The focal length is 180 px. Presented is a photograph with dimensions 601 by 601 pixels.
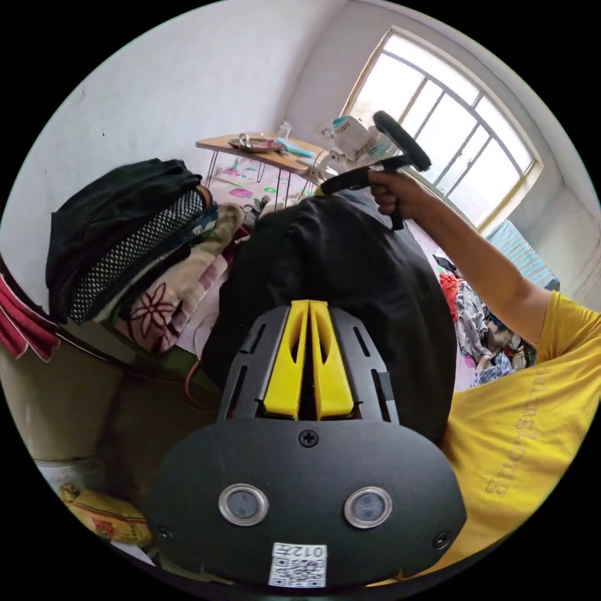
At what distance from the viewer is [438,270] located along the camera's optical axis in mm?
1585

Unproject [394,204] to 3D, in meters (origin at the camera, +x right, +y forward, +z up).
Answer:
(0.175, 0.275, 0.194)

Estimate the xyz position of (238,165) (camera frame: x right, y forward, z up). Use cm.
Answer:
(-63.3, 135.0, 140.1)

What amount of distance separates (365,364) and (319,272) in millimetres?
173

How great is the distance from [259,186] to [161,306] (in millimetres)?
1327

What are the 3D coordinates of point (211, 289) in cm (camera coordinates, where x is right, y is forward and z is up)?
(-34.3, 60.9, 6.6)

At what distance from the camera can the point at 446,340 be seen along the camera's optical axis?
9.62 inches

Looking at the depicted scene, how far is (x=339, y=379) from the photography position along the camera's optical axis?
7.1cm

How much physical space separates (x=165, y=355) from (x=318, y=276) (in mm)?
559

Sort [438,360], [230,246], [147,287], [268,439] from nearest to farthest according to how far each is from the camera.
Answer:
1. [268,439]
2. [438,360]
3. [147,287]
4. [230,246]

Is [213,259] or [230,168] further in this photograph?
[230,168]

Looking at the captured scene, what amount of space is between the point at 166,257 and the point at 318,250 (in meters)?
0.419

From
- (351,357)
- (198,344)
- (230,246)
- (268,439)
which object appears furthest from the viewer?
(230,246)

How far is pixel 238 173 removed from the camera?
4.198 ft

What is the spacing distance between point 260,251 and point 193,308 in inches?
16.95

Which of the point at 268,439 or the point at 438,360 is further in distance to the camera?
the point at 438,360

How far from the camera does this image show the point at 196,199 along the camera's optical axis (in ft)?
1.169

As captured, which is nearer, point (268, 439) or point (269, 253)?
point (268, 439)

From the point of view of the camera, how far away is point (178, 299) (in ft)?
1.446

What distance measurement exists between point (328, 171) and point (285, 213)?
1.890 ft

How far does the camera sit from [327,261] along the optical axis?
23.8 cm

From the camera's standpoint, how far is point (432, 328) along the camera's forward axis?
0.807ft

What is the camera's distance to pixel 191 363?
1.622 feet
